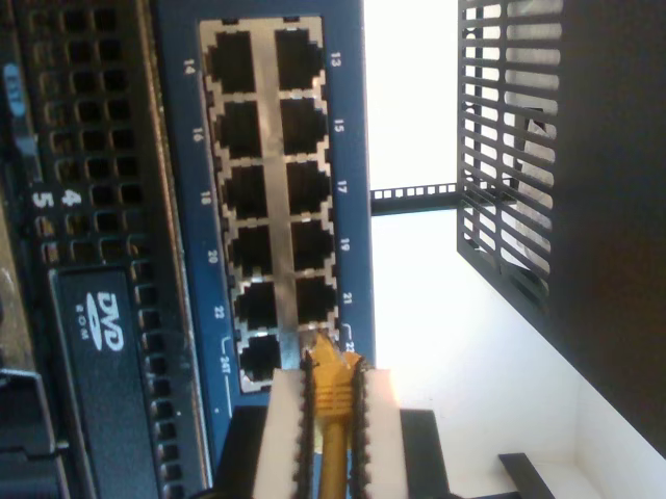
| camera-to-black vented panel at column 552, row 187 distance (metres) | 0.395 |
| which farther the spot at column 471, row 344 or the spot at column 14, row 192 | spot at column 471, row 344 |
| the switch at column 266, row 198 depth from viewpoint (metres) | 0.144 |
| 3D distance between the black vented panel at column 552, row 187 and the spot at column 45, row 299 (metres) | 0.328 |
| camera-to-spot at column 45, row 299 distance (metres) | 0.134 |
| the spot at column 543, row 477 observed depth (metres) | 3.052 |
